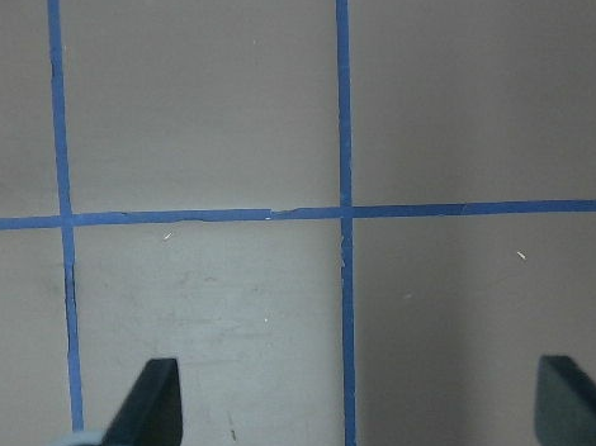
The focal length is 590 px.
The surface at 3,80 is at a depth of 20 in.
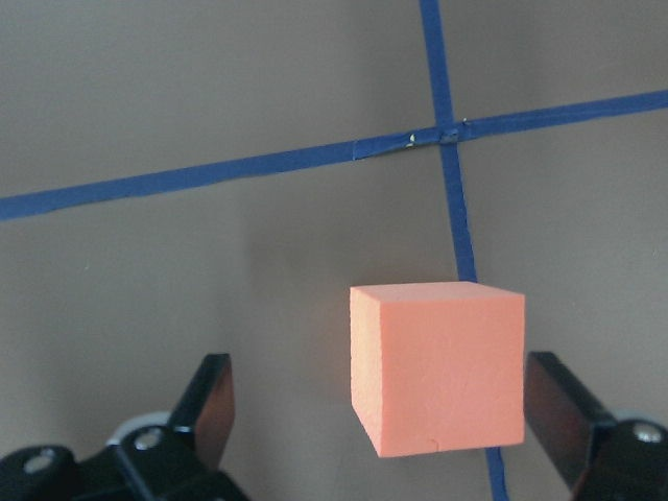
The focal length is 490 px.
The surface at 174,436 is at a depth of 4 in.
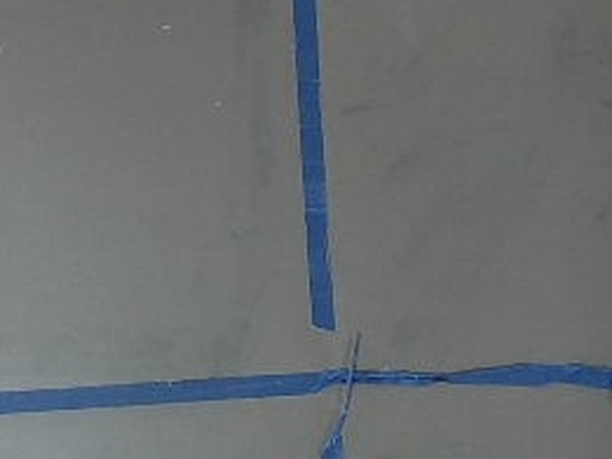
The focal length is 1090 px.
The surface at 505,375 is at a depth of 19 in.
